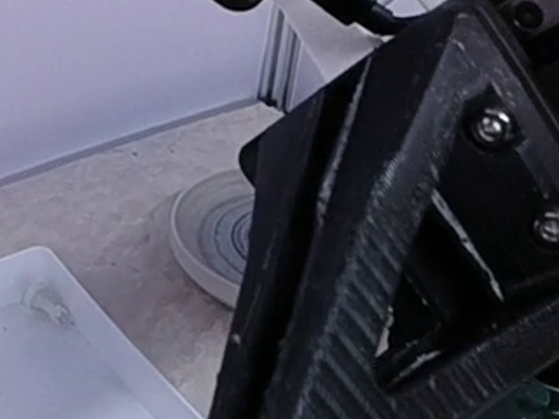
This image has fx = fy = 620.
depth reading for pixel (168,37) = 24.5 inches
pixel (222,149) depth beyond pixel (334,60) = 18.1 inches
dist pixel (554,405) to pixel (285,215) = 9.2 inches
depth to pixel (98,9) = 21.1 inches
distance between pixel (334,60) and pixel (247,44) = 23.7 inches
pixel (168,37)–pixel (222,149) distance = 5.4 inches
